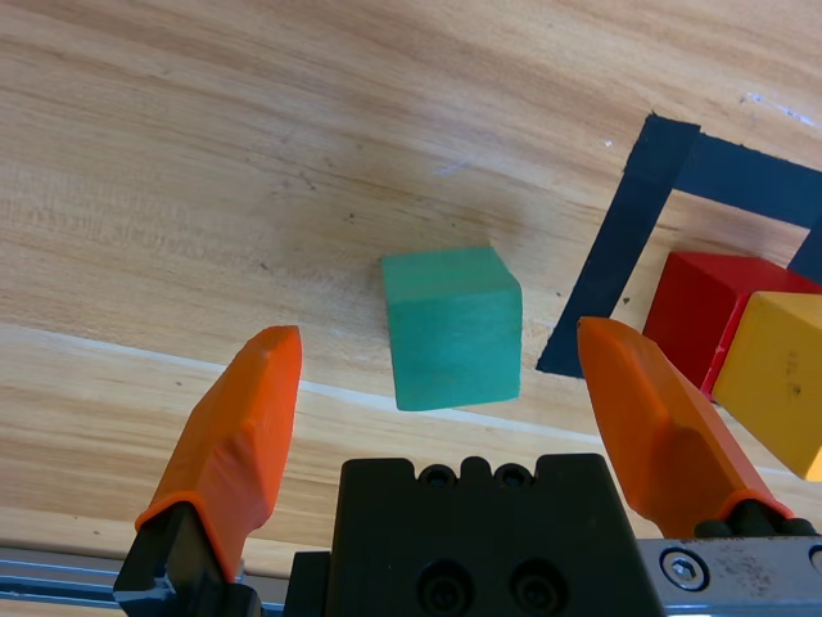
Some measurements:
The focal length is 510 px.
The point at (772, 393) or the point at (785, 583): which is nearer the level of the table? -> point at (772, 393)
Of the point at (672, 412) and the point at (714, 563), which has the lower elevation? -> point at (672, 412)
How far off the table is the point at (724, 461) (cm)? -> 11.1
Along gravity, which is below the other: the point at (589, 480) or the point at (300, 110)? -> point at (300, 110)
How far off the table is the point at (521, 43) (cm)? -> 0.0
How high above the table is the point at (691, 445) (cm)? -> 10.4
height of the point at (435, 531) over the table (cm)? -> 12.3
